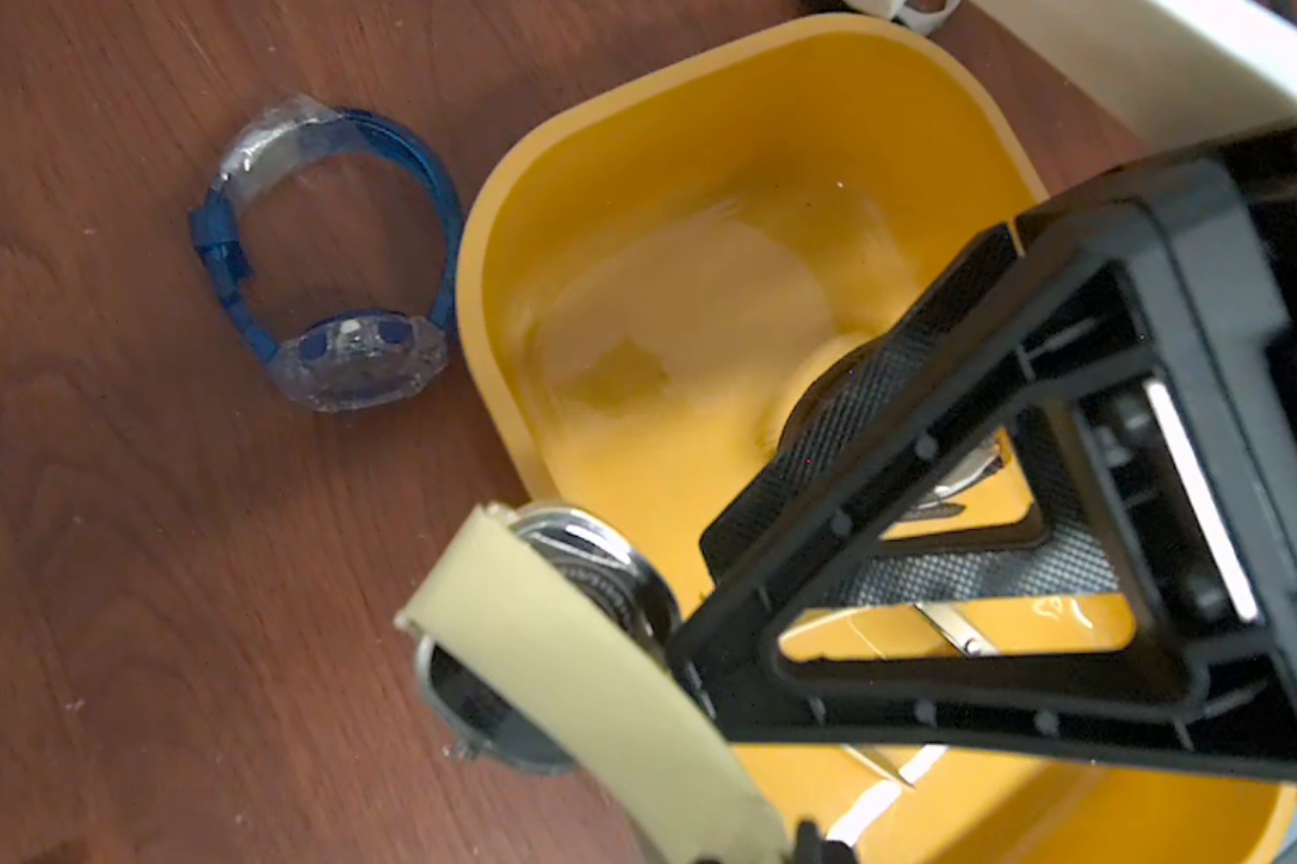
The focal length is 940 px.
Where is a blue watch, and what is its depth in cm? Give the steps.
Position in the image: (361, 361)
Edge pixels: (257, 118), (427, 384)
Apparent span = sqrt((427 - 257)^2 + (384 - 118)^2) = 316 px
Physical span: about 8.2 cm
Depth = focal length * physical span / apparent span = 940 * 8.2 / 316 = 24.4 cm
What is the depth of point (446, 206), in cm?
27.3
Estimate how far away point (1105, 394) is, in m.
0.120
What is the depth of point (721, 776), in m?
0.100
